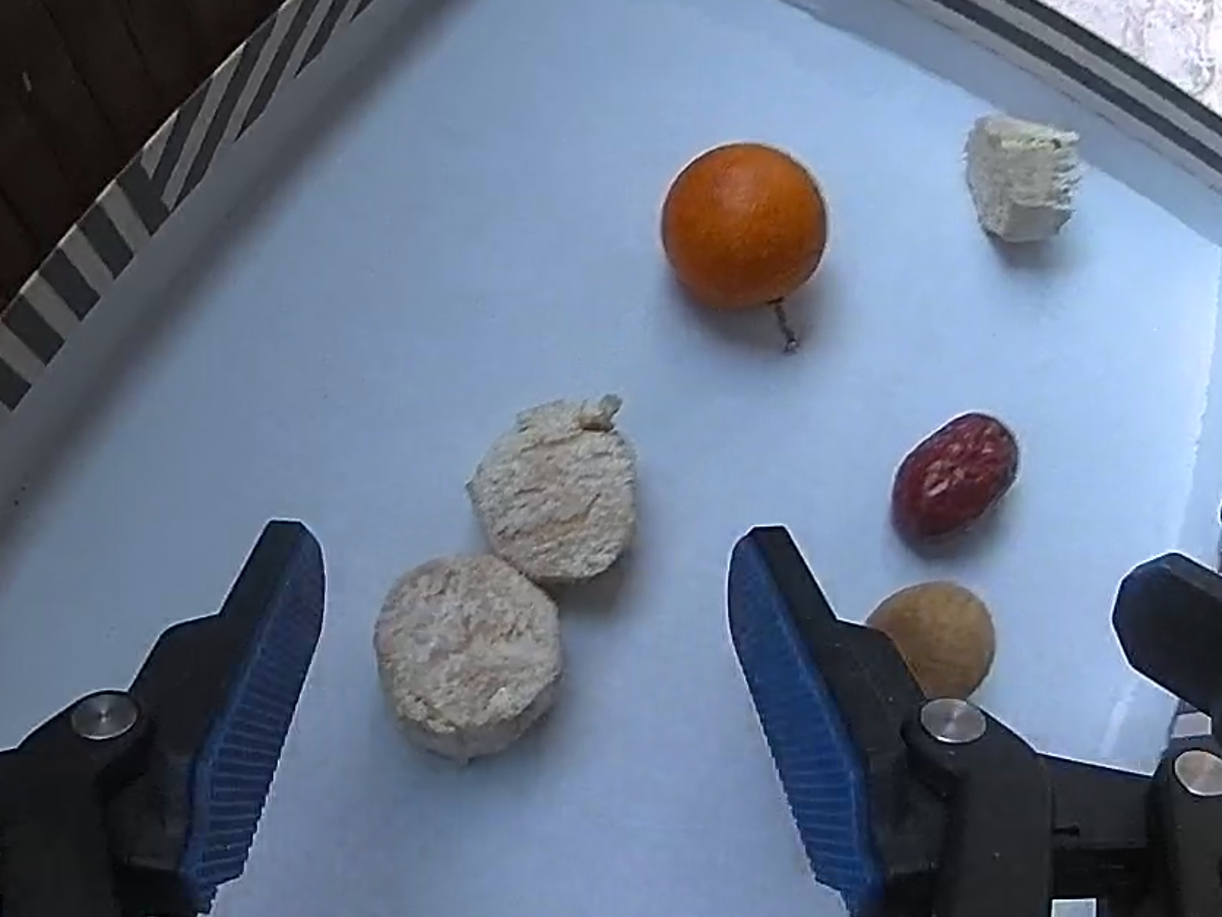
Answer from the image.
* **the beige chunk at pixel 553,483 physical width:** 1.1 inches.
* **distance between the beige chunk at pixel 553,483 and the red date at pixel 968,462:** 3.1 inches.
